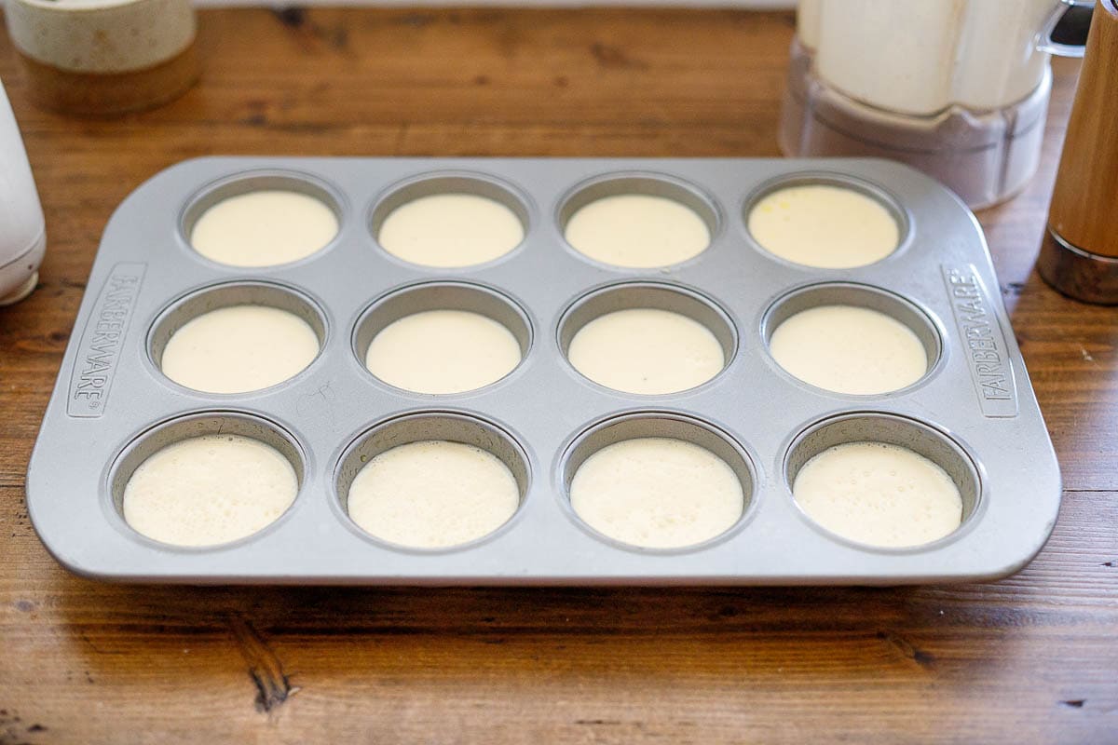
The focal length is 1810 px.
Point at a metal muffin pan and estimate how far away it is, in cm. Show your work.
Pixel: (543, 385)
Edge pixels: (58, 376), (1029, 385)
Apparent span = √((1029 - 58)² + (385 - 376)²) = 971 px
Real span ≈ 39.5 cm
Depth = focal length · real span / apparent span = 1810 · 39.5 / 971 = 73.6 cm
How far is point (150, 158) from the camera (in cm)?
91.4
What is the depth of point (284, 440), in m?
0.73
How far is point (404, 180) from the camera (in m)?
0.85
